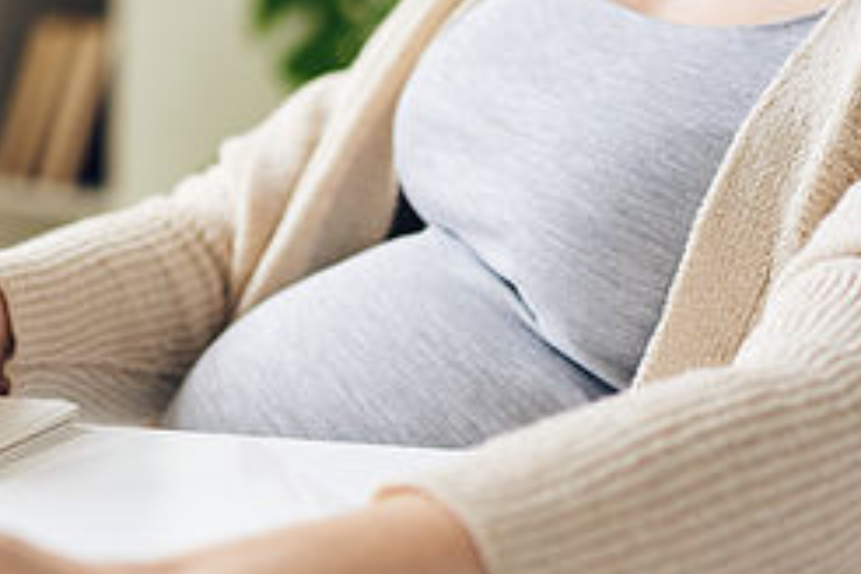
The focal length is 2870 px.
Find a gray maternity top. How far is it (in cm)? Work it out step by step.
Position in the image: (509, 225)
Edge pixels: (278, 435), (817, 15)
Span in pixels = sqrt((817 - 278)^2 + (435 - 15)^2) = 683 px
Actual span: about 27.5 cm
Depth = focal length * actual span / span in pixels = 2870 * 27.5 / 683 = 115.6 cm
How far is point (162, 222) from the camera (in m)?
1.274
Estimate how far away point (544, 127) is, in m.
1.151
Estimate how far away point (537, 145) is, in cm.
114.9
